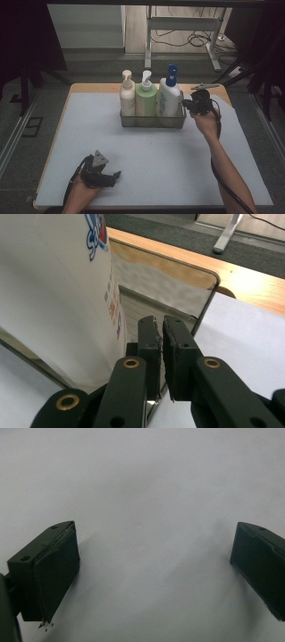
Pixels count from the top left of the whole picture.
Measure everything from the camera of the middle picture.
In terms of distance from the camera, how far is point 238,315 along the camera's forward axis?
9.62 inches

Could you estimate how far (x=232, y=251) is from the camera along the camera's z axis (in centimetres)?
127.1

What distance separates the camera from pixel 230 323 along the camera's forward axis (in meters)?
0.239

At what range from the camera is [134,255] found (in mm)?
220

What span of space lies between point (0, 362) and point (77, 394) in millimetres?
219

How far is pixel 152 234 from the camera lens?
1.405 metres

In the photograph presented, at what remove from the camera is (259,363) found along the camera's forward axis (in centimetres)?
21.0

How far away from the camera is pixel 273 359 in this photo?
212 mm

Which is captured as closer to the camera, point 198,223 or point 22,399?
point 22,399

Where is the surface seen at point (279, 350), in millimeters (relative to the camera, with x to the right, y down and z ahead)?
(156, 34, 218)

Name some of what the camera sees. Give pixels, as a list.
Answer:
- thin mesh panel [163,288]

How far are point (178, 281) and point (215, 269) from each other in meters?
0.141

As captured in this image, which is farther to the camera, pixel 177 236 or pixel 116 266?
pixel 177 236

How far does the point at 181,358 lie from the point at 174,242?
4.598ft

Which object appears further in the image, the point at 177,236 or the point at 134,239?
the point at 177,236

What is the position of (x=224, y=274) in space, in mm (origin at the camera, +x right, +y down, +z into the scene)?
(134, -75, 314)

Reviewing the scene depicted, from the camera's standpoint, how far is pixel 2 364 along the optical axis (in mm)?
221

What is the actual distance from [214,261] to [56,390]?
12.07 inches
